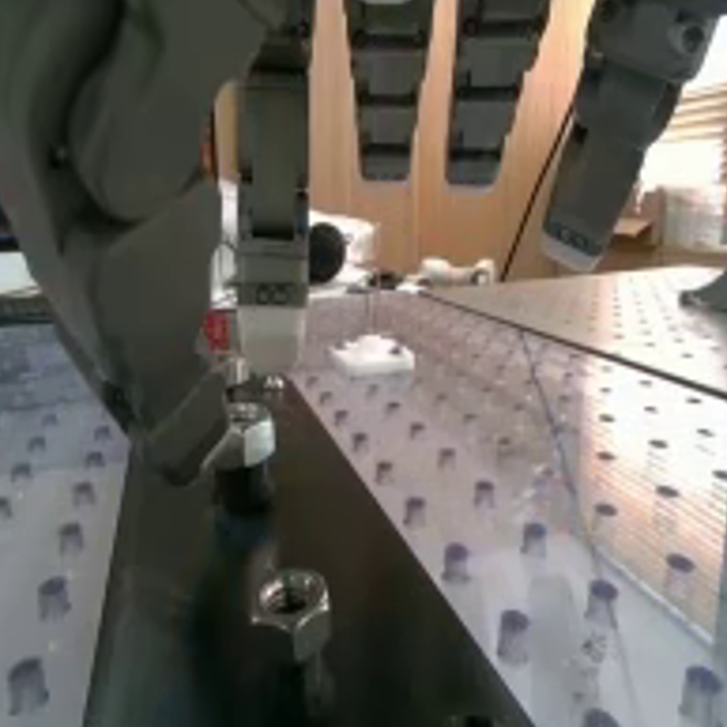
[request] whether pixel [461, 630] is farther from the viewer than pixel [408, 484]
Yes or no?
[reply] No
[request] whether pixel [427, 465] is farther from the viewer than the black plate near [175, 668]
Yes or no?
[reply] Yes
[request] whether pixel [1, 468] is farther from the viewer than pixel [250, 495]
Yes or no?
[reply] Yes
[request] whether pixel [484, 676] is farther from the viewer than pixel [28, 585]
Yes or no?
[reply] No
[request] I want to know how far pixel [250, 495] is from the black plate near [175, 668]. Reply in plain English.
[reply] Just about 2.0 inches.
